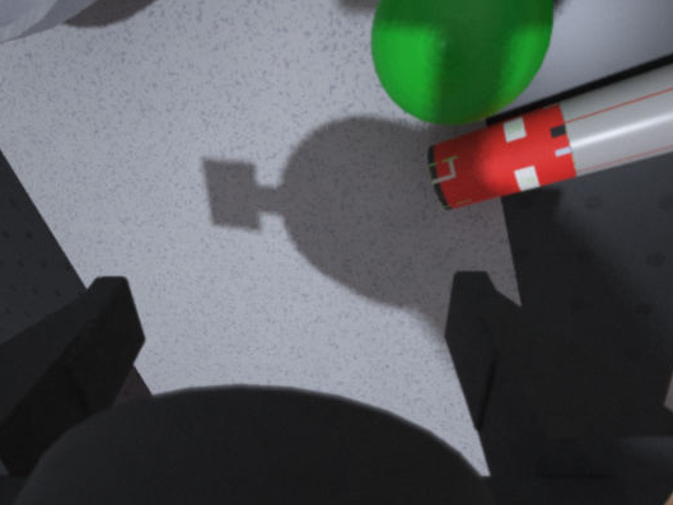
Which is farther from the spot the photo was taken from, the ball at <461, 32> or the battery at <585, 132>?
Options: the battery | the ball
the battery
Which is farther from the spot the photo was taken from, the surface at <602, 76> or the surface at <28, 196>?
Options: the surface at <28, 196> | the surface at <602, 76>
the surface at <28, 196>
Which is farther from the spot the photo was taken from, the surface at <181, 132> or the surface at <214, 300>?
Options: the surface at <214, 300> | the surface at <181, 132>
the surface at <214, 300>
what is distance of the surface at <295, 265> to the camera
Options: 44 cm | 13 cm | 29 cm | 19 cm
19 cm
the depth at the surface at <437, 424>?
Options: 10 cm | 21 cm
21 cm
